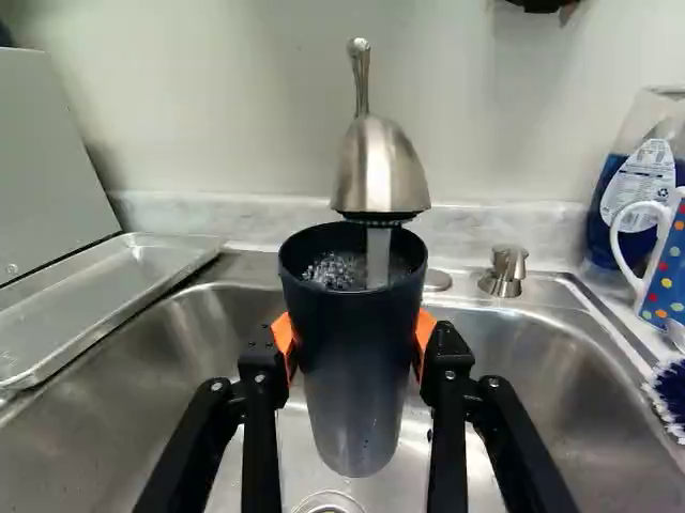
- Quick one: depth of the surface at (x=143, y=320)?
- Its depth is about 0.321 metres.
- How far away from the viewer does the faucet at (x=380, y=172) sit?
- Maybe 0.121 metres.
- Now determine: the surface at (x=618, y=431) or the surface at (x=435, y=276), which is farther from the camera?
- That would be the surface at (x=435, y=276).
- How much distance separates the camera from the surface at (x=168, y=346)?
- Close to 0.359 metres.
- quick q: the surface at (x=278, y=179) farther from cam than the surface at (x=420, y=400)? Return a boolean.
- True
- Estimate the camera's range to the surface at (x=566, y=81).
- Maybe 0.315 metres.
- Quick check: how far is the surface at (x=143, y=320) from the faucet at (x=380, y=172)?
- Straight line: 0.360 metres.
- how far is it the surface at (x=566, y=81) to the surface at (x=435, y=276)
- 0.298 metres or so.
